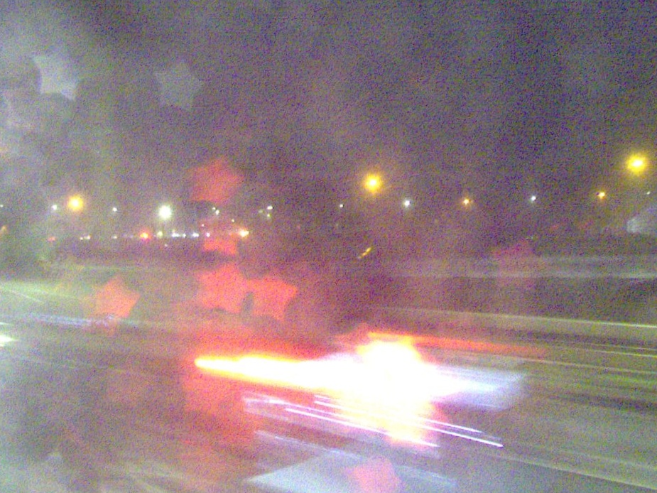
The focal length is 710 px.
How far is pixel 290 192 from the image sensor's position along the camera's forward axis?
20.5m

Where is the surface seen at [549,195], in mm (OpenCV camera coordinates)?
(3255, -747, 10874)

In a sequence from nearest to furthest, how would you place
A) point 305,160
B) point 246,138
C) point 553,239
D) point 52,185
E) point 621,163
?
point 553,239 → point 621,163 → point 305,160 → point 246,138 → point 52,185

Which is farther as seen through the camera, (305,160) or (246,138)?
(246,138)

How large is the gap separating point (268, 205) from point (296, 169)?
140 cm

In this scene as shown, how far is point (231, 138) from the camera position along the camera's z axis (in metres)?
21.8

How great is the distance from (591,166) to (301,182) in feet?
30.7

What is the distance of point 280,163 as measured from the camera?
21311 mm

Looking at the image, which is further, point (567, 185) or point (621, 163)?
point (621, 163)

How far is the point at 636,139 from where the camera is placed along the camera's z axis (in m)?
10.7

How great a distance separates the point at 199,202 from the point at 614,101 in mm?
13876

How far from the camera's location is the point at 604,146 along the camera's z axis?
13.2 metres

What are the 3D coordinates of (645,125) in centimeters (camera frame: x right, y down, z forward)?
(512, -192, 1198)

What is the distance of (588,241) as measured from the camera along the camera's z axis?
10.5 m

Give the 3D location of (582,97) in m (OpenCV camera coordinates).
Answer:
(3.94, -2.27, 11.43)

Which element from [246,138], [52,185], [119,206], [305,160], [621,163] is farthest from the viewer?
[52,185]

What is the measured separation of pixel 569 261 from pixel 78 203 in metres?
20.6

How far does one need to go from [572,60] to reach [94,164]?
7355mm

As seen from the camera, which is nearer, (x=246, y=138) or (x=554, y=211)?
(x=554, y=211)

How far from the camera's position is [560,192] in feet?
35.6

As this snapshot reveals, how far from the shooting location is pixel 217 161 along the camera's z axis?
2109 cm

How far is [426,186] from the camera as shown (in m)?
11.3

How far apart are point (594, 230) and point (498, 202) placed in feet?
4.85
